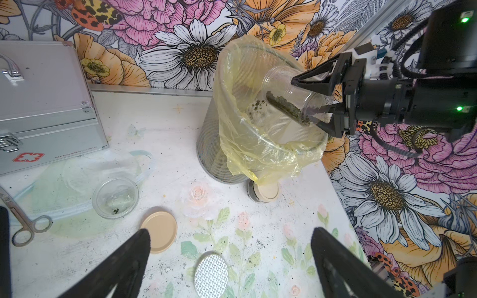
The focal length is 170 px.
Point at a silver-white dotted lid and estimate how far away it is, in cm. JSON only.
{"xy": [211, 278], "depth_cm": 38.2}
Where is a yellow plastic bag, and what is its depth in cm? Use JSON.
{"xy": [252, 129], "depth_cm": 25.9}
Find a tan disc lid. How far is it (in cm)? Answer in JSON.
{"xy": [159, 224], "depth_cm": 38.4}
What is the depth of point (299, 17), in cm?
50.9
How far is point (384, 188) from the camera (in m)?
0.616
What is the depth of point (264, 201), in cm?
48.8
